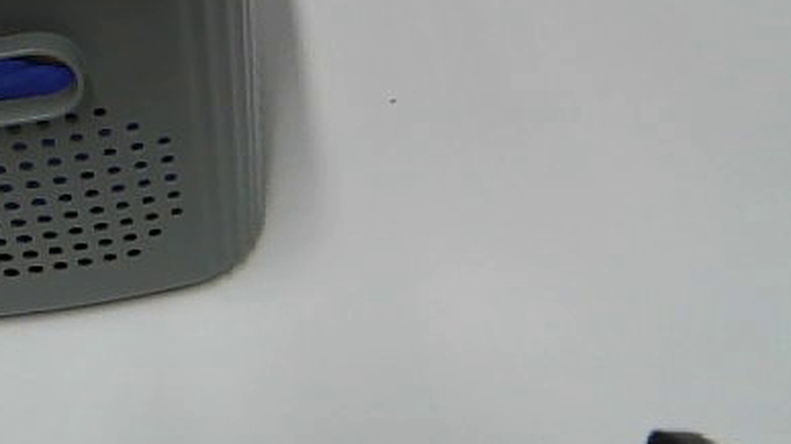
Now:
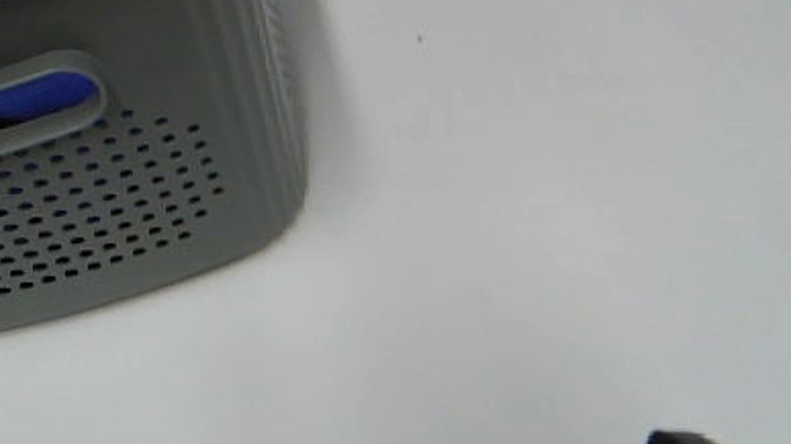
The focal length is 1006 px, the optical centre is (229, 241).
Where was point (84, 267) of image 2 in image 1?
[26, 268]
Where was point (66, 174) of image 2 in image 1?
[26, 165]
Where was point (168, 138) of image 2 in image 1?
[137, 145]
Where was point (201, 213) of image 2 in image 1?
[155, 232]
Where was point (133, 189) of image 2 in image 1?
[92, 193]
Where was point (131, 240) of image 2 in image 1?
[80, 248]
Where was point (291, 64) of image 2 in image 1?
[263, 104]
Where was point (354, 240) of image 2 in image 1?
[302, 284]
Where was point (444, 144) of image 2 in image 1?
[403, 204]
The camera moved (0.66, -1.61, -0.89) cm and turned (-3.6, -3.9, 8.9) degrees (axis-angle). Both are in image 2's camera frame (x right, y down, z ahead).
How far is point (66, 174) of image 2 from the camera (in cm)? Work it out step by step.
In image 1: (26, 165)
Lens distortion: small
Without the rotation = (26, 165) rotated by (3.6, 3.9, -8.9) degrees = (81, 129)
Parallax in y = 129 − 174 = -45 px
Pixels from centre = 129 − 241 = -112 px
Depth = (focal length × move down − pixels from centre × move ahead) / parallax = (1006 × (-1.61) − (-112) × (-0.89)) / (-45) = (-1619.66 − 99.68) / (-45) = -1719.34 / (-45) = 38.2 cm
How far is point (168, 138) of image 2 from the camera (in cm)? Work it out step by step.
In image 1: (137, 145)
Lens distortion: small
Without the rotation = (137, 145) rotated by (3.6, 3.9, -8.9) degrees = (186, 92)
Parallax in y = 92 − 138 = -46 px
Pixels from centre = 92 − 241 = -149 px
Depth = (focal length × move down − pixels from centre × move ahead) / parallax = (1006 × (-1.61) − (-149) × (-0.89)) / (-46) = (-1619.66 − 132.61) / (-46) = -1752.27 / (-46) = 38.1 cm
